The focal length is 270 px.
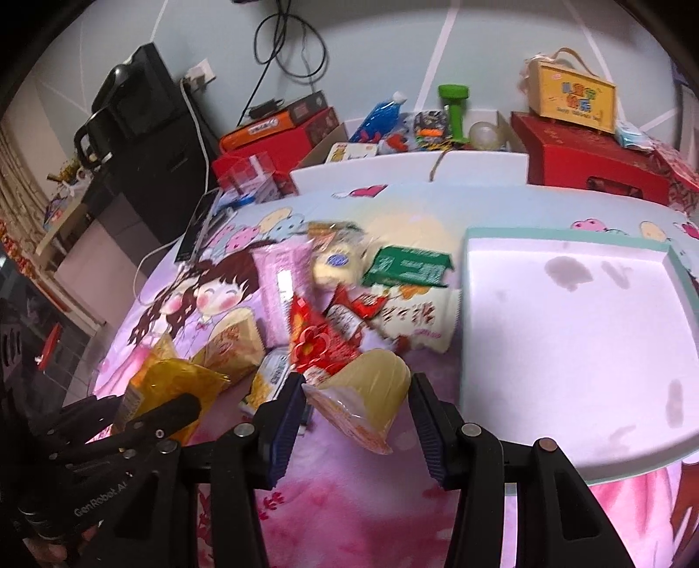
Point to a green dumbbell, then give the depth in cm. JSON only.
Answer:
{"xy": [455, 109], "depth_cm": 45.6}

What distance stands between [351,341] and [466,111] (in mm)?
629

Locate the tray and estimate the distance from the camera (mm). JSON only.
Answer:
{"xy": [568, 332], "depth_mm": 174}

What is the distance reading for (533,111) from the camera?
386 millimetres

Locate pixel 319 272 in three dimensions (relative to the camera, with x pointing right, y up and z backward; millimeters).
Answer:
(-32, 33, -246)

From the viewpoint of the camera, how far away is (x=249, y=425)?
7.8cm

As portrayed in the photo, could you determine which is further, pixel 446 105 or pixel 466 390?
pixel 446 105

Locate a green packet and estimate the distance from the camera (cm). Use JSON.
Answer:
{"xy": [409, 267], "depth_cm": 24.1}

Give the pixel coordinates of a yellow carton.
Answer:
(572, 92)

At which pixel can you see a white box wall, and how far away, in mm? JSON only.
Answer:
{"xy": [406, 171], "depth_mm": 379}

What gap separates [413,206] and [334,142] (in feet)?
1.28

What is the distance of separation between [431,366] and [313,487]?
132 mm

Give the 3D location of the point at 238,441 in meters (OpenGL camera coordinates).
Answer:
(-0.035, -0.041, -0.070)

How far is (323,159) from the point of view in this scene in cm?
53.9

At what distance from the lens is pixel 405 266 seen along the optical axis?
0.798 feet

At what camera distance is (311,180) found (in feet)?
1.45

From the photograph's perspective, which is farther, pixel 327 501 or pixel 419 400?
pixel 327 501

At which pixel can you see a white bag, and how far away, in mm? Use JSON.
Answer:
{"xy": [415, 323], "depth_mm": 209}

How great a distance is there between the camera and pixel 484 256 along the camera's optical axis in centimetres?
24.8

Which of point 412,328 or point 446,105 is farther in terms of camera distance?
point 446,105

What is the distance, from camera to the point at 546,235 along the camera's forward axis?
215 millimetres

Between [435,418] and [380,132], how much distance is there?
635 mm

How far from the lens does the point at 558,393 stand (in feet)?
0.50
